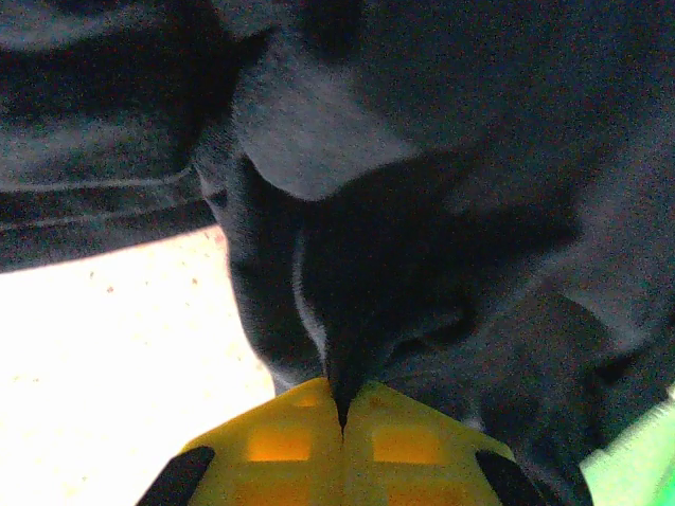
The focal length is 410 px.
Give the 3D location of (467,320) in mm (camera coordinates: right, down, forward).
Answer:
(50, 26, 157)

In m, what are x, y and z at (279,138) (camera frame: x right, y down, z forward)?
(-0.014, -0.027, 0.097)

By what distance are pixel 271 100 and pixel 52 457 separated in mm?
137

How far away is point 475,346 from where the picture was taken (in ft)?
0.574

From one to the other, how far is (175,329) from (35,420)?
0.167 feet

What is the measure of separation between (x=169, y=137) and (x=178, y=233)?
4.1 cm

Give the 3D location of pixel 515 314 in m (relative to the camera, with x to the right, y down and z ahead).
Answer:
(0.077, 0.027, 0.179)

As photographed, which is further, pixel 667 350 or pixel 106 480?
pixel 667 350

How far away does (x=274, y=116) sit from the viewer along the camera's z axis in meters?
0.093

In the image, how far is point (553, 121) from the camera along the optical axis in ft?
0.432

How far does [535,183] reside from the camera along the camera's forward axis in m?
0.145

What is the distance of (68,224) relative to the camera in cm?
10.2

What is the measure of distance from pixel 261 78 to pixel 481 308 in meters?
0.113

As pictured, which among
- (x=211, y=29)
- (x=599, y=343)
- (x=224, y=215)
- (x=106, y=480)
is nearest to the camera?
(x=211, y=29)

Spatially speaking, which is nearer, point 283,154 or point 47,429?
point 283,154

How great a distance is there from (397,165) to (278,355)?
72 mm

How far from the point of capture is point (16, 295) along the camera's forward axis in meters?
0.110

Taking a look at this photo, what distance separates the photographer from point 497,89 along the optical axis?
11.3 centimetres

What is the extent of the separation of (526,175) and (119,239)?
0.424ft

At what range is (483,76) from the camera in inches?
4.26

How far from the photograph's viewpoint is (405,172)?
119mm

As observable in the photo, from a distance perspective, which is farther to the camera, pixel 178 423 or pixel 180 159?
pixel 178 423

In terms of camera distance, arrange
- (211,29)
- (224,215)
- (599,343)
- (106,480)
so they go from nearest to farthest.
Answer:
(211,29) → (224,215) → (106,480) → (599,343)
